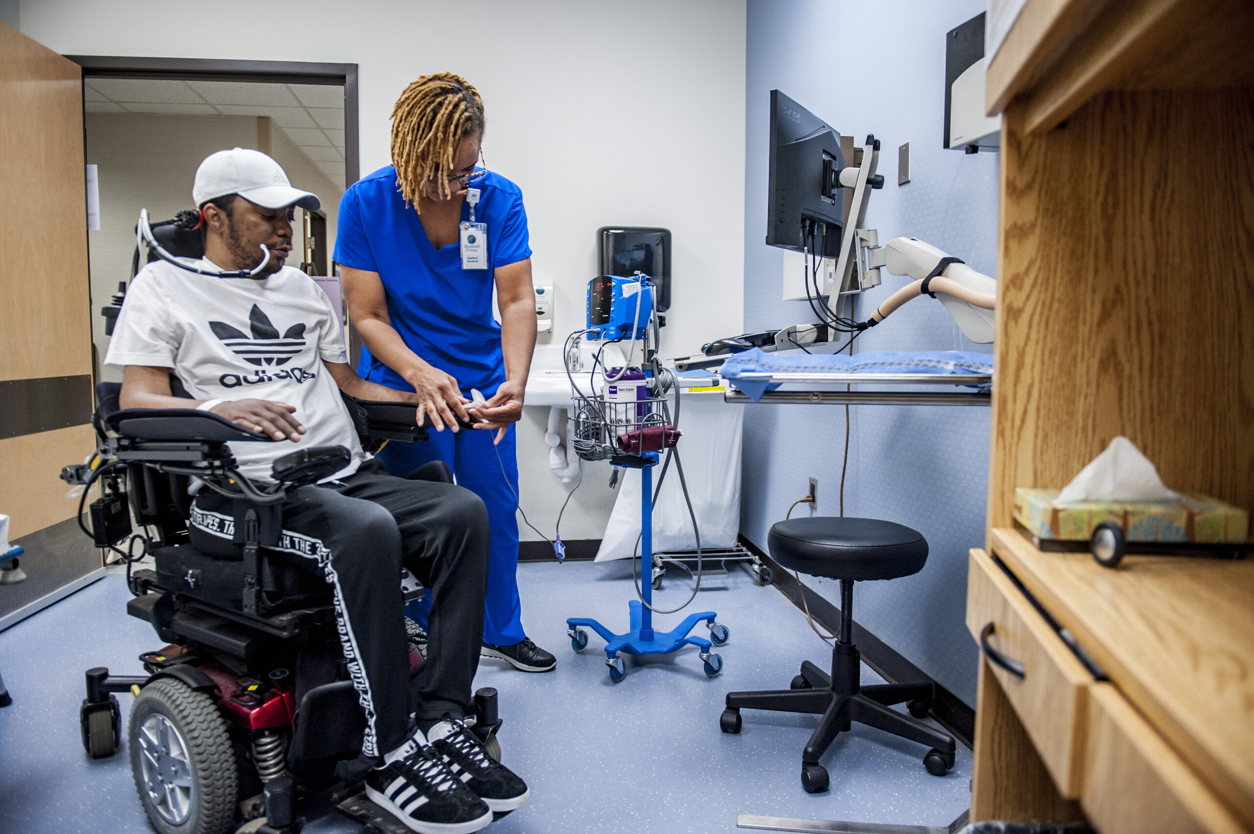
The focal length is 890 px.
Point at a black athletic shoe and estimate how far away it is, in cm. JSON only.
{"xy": [425, 793], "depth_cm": 165.3}
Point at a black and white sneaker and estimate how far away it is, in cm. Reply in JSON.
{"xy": [478, 766], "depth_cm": 172.9}
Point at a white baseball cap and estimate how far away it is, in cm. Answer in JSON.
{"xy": [249, 181], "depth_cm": 194.1}
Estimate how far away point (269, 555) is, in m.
1.693
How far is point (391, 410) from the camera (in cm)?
210.1
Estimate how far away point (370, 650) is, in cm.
164.9
